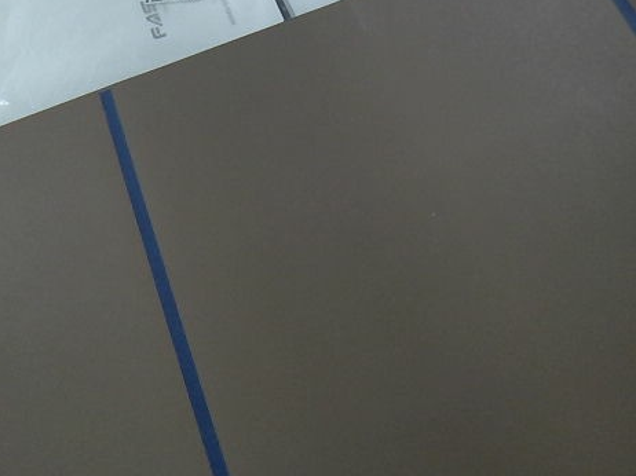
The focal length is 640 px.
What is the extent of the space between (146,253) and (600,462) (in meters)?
0.33

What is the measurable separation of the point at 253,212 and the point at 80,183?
0.14 m

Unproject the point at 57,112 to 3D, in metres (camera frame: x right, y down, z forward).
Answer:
(-0.207, -0.100, 0.501)

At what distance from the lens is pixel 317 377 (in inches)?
16.81

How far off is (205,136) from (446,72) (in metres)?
0.19

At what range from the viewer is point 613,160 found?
45.4cm

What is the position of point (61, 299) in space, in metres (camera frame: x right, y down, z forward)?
(-0.183, 0.044, 0.456)

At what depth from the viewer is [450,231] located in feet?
1.47

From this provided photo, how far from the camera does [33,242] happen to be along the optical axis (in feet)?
1.54

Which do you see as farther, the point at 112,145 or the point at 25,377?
the point at 112,145

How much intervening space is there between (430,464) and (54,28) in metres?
0.55

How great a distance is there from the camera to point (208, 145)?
1.581 feet

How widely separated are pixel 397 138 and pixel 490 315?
144 millimetres

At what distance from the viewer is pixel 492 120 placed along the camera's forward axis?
470 mm

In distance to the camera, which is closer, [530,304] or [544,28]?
[530,304]

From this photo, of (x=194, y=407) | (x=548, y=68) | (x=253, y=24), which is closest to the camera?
(x=194, y=407)

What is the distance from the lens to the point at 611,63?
47.5 centimetres

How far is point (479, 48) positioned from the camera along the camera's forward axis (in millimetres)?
487

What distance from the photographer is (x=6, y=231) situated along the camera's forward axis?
0.47 metres

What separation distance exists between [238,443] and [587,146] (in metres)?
0.32

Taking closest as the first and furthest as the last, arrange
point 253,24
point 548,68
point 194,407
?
1. point 194,407
2. point 548,68
3. point 253,24

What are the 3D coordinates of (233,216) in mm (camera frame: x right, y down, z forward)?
(-62, -16, 464)

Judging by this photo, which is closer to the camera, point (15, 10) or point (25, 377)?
point (25, 377)
